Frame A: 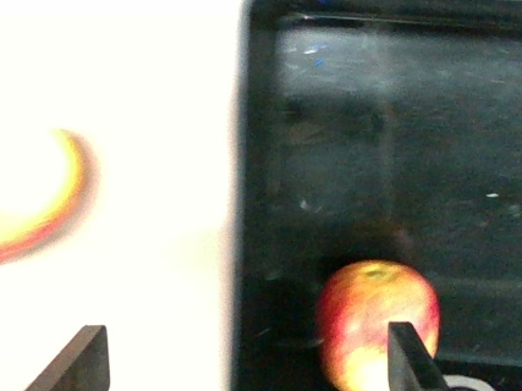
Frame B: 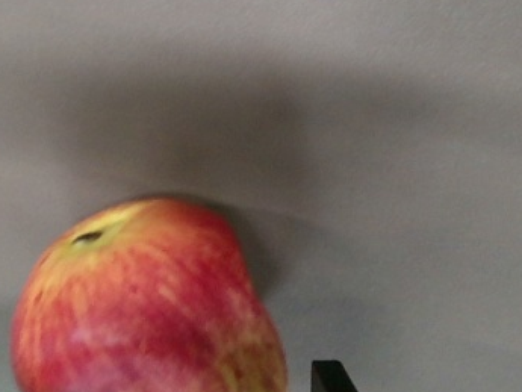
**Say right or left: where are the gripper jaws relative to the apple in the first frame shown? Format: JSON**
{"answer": "left"}

